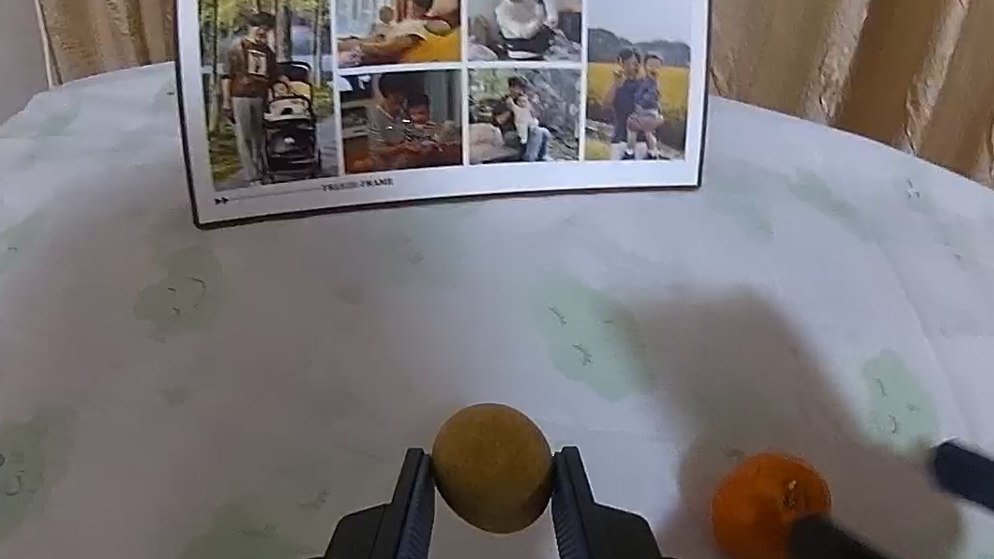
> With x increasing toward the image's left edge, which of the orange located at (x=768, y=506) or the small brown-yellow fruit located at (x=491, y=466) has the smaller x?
the orange
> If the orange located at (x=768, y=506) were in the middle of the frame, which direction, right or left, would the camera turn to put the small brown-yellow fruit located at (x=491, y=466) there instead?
left
